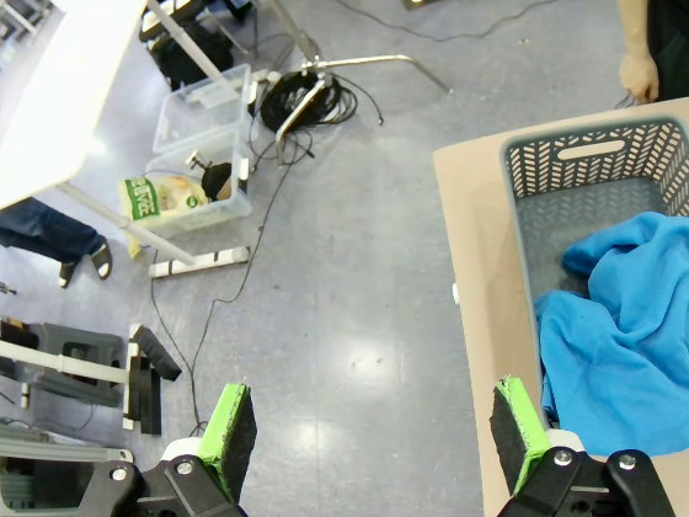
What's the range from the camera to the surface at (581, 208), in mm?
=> ~497 millimeters
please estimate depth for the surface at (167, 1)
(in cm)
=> ~196.5 centimeters
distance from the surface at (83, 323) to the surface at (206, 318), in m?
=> ~0.858 meters
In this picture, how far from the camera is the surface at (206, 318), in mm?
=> ~1720 millimeters
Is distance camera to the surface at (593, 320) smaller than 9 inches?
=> No
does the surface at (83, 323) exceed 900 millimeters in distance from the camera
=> Yes
